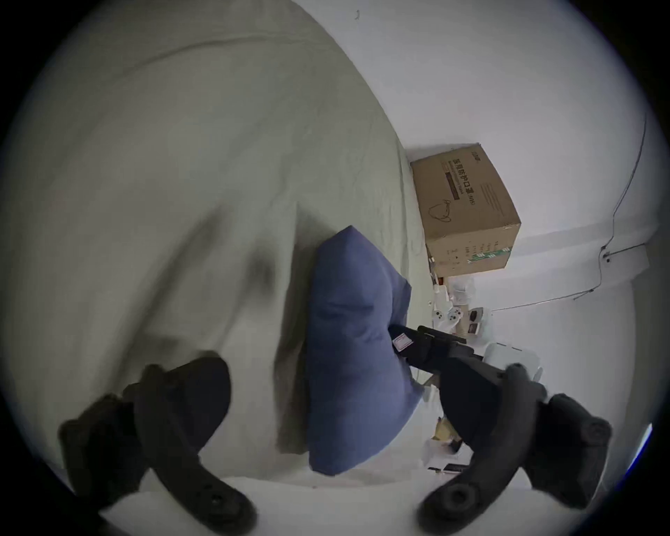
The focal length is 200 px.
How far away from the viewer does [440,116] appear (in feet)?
2.506

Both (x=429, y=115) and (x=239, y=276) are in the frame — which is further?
(x=429, y=115)

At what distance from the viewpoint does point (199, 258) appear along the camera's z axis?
8.7 cm

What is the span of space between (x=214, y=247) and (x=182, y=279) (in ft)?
0.084

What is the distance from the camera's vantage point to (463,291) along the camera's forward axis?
1348 millimetres

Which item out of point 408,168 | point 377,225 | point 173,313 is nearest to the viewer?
point 173,313

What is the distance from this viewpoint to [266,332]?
11.4cm

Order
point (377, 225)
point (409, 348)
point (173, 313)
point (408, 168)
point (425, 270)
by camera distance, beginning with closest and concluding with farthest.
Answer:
point (173, 313) < point (409, 348) < point (377, 225) < point (425, 270) < point (408, 168)

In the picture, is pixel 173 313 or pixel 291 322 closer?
pixel 173 313

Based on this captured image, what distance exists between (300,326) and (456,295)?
1.579m

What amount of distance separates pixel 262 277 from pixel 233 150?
90 mm

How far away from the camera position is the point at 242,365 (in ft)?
0.313

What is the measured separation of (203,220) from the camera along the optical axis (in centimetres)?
9.0

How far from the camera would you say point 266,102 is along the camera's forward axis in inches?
5.40

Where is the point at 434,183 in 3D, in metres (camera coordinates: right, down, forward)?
(0.553, -0.478, 0.956)

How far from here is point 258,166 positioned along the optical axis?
4.97 inches

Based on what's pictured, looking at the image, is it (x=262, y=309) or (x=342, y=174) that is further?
(x=342, y=174)

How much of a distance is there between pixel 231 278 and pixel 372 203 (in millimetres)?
266

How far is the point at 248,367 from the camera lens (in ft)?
0.323

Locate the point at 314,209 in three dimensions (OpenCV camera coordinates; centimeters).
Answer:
(-1.9, -5.5, 17.8)

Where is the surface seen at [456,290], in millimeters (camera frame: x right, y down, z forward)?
(956, 170, 1381)

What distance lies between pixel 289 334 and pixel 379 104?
1.058 meters

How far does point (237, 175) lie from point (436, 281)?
1.177 metres
